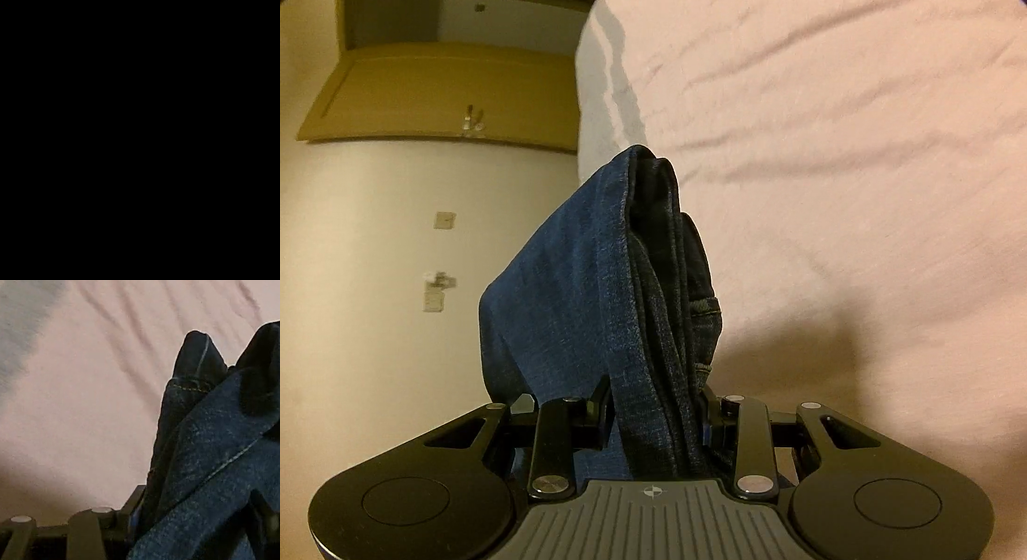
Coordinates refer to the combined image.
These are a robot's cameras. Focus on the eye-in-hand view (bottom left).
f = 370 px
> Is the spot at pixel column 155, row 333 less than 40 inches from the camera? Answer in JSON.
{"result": true}
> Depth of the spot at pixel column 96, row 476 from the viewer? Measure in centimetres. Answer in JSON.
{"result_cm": 36.3}
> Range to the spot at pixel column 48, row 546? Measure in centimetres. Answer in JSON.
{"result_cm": 9.3}
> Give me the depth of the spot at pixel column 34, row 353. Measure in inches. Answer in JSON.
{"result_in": 14.1}
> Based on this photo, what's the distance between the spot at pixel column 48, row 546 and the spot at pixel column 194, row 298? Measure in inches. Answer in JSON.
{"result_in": 22.2}
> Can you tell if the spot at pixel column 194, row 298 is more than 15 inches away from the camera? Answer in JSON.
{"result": true}
